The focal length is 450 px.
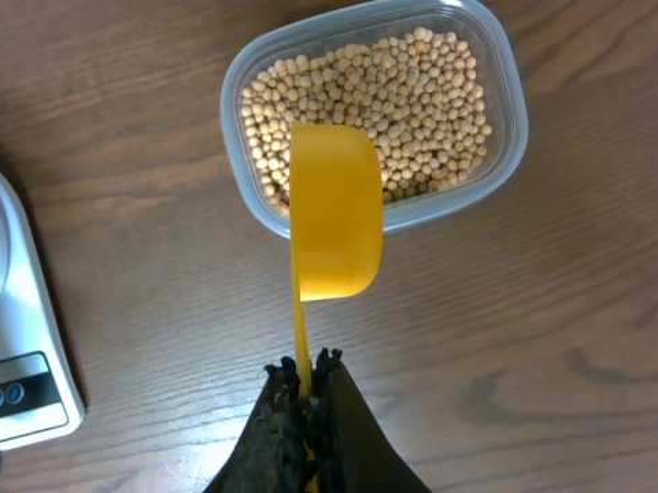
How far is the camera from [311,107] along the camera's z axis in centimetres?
25.5

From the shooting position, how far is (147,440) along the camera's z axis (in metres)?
0.31

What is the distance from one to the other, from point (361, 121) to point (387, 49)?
0.04 metres

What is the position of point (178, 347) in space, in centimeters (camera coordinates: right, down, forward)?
(-10.6, 7.1, 30.6)

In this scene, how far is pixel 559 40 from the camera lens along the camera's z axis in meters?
0.32

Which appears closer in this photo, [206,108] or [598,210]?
[206,108]

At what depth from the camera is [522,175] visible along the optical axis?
32.1 cm

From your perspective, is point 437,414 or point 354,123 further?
point 437,414

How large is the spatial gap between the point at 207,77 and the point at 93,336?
19.8 cm

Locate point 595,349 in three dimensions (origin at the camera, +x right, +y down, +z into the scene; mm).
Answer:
(189, 73, 329)

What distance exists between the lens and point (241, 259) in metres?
0.31

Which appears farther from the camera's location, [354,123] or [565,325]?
[565,325]

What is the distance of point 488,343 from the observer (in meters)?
0.32

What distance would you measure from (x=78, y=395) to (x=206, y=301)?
0.11 m

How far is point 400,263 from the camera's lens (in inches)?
12.46

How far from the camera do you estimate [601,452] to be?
0.33m

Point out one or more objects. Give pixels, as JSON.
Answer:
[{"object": "scoop", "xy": [336, 219]}]
